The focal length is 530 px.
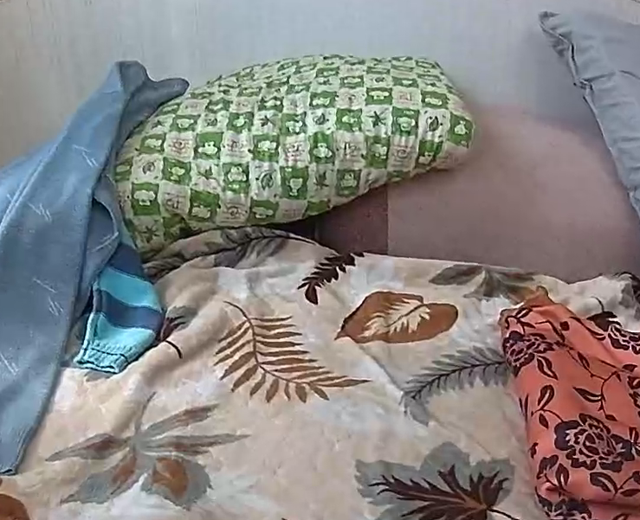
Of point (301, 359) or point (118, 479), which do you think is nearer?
point (118, 479)

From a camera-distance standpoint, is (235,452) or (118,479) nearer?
(118,479)

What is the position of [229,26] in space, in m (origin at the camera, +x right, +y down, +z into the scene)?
(-0.155, -0.473, 0.978)

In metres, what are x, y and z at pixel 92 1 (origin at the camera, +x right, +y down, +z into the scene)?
(-0.431, -0.569, 0.948)

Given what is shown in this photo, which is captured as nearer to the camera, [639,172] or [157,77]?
[639,172]

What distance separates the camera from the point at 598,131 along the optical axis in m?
0.909

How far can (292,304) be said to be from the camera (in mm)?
652

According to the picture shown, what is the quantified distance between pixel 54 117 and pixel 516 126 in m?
0.934

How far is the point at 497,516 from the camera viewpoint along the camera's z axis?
379 millimetres

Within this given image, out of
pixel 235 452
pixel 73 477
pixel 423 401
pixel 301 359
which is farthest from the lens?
pixel 301 359

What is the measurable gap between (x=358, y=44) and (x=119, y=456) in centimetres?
86.5

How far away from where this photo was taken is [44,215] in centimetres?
58.2

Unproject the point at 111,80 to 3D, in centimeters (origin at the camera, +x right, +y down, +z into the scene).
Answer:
(-29.5, -28.4, 72.9)

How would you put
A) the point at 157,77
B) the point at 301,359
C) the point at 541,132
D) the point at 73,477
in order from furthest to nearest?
the point at 157,77 → the point at 541,132 → the point at 301,359 → the point at 73,477

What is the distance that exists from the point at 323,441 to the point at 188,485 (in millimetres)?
128

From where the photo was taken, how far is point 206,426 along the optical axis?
449 mm

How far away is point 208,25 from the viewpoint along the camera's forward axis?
97.6cm

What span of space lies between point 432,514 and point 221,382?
9.50 inches

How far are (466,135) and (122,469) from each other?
598 mm

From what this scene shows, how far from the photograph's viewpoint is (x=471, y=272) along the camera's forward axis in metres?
0.725

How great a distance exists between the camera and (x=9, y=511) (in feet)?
1.068

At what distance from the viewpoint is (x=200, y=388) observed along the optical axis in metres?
0.497

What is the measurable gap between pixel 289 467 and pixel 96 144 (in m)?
0.481
